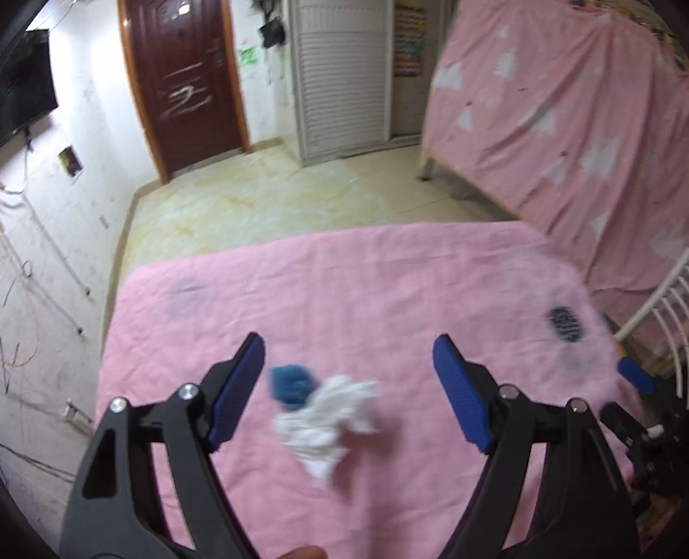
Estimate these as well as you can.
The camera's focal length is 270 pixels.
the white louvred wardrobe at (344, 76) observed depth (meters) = 1.488
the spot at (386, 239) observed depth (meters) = 0.293
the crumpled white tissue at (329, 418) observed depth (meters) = 0.160
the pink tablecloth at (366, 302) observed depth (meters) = 0.247
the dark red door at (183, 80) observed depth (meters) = 1.420
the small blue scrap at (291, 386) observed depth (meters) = 0.173
